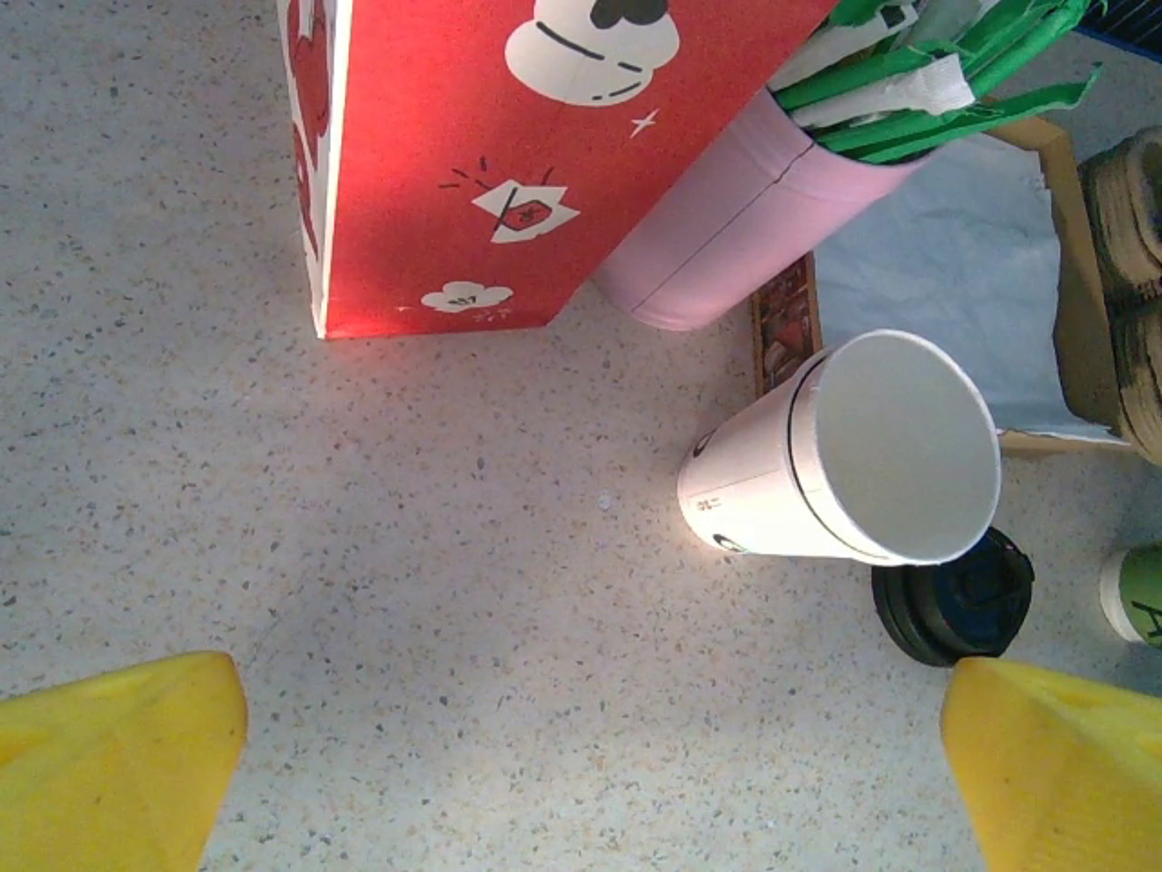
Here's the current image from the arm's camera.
**Question:** To crop the white paper cup seen at (x=865, y=462) out of the photo while keeping the pink cup seen at (x=765, y=195), which edge should you trim from: top or bottom?
**Answer:** bottom

**Question:** Would the centre of the photo get closer to the green cup seen at (x=1132, y=573) if the green cup seen at (x=1132, y=573) were nudged slightly rightward?
**Answer:** no

**Question:** If the wrist camera were aimed at the white paper cup seen at (x=865, y=462), which way should it pan to aim at the green cup seen at (x=1132, y=573), left or right?
**Answer:** right

